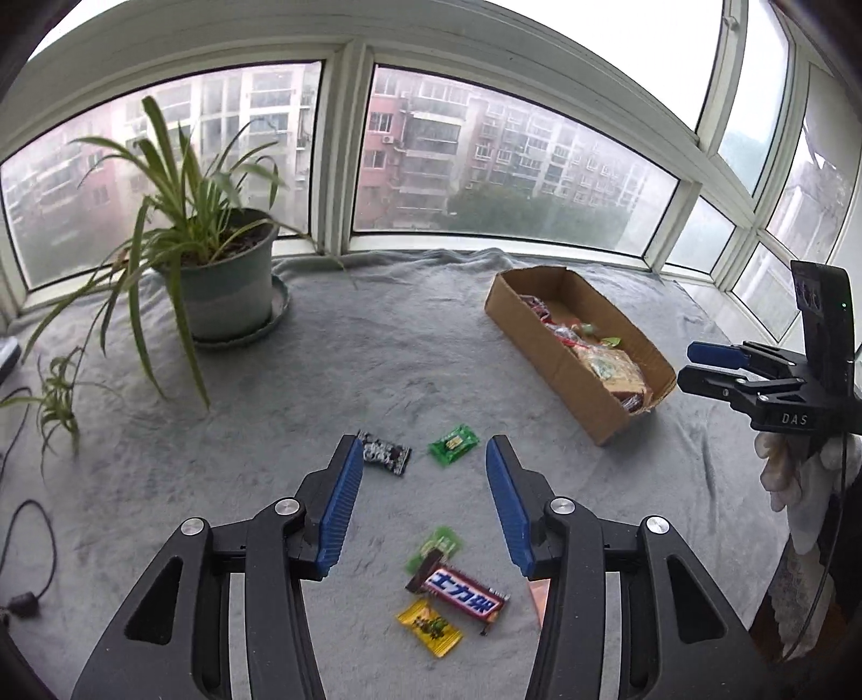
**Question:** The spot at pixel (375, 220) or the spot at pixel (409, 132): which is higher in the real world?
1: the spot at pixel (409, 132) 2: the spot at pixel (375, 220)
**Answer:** 1

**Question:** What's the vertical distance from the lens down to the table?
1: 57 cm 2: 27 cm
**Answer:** 2

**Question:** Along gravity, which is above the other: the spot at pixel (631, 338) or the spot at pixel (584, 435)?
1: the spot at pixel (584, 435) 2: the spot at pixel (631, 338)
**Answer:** 2

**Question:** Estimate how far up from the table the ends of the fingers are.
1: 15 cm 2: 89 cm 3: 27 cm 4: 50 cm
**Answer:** 1

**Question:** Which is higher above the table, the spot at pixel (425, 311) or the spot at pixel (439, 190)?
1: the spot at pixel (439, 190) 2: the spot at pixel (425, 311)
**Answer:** 1

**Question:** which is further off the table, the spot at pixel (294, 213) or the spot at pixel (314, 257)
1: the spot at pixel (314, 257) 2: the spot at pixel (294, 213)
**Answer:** 2

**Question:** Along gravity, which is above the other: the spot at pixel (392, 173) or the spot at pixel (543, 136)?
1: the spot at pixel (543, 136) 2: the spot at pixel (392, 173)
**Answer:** 1

